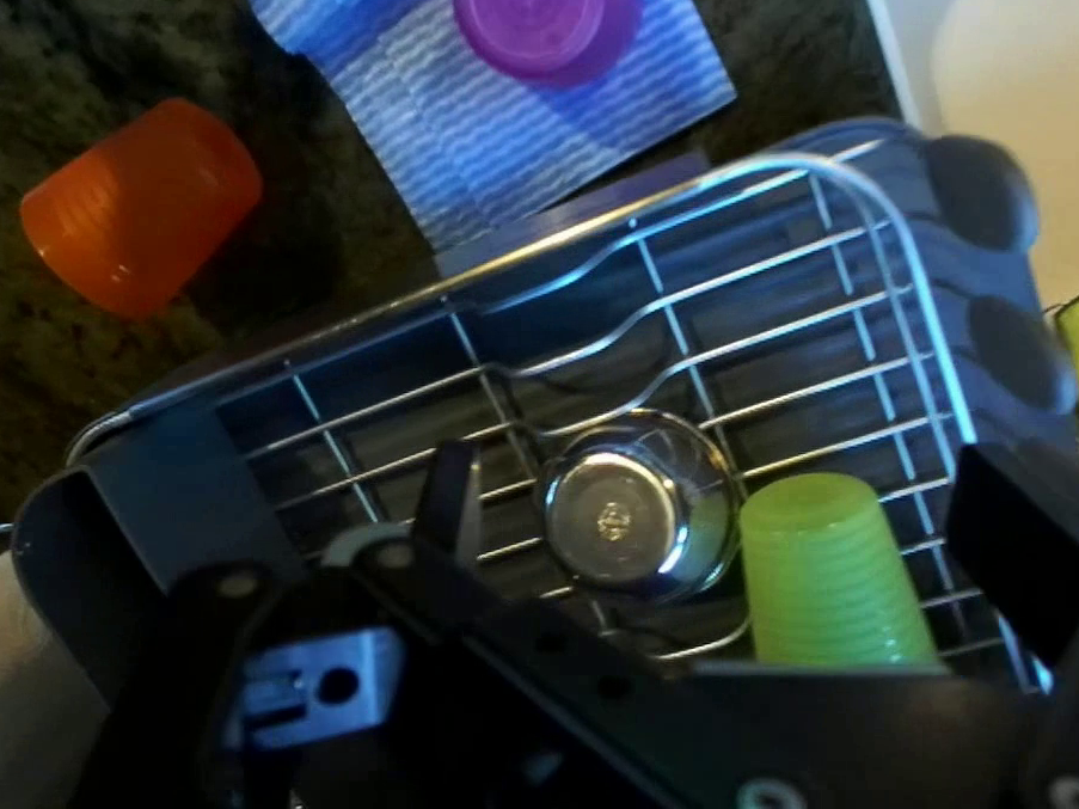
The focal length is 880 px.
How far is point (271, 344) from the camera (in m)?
0.35
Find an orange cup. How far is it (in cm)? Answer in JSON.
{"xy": [147, 206], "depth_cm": 38.4}
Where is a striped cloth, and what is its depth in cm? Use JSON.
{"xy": [491, 129], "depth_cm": 40.3}
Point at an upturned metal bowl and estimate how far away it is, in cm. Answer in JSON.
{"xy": [617, 516], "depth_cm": 34.3}
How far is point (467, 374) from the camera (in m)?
0.40
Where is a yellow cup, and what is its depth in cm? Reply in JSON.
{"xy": [834, 576], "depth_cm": 34.3}
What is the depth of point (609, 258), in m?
0.38
